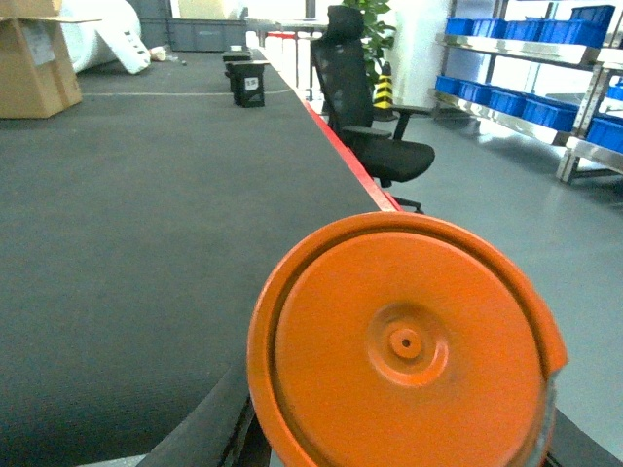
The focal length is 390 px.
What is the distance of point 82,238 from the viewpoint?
556 millimetres

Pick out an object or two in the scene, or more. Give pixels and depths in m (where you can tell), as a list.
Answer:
- round orange cap (404, 341): 0.066 m
- black office chair (365, 108)

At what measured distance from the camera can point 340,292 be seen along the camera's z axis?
66 millimetres

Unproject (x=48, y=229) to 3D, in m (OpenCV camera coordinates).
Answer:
(-0.403, -0.021, 0.579)

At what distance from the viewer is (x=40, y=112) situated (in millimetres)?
1098

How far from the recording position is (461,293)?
0.214 ft

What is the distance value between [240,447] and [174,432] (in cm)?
1.2

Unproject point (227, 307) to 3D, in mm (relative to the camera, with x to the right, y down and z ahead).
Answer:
(-103, 73, 440)

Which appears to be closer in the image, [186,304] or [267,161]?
[186,304]

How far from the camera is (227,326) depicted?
41.7 centimetres

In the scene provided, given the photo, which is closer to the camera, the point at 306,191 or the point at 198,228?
the point at 198,228

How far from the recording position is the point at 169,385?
358 millimetres

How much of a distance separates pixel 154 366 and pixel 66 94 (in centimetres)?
120.3

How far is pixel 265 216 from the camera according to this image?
2.099ft

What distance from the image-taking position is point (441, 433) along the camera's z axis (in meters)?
0.063

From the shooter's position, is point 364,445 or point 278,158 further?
point 278,158

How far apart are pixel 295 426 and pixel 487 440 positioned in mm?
31

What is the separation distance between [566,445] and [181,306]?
1.388 ft
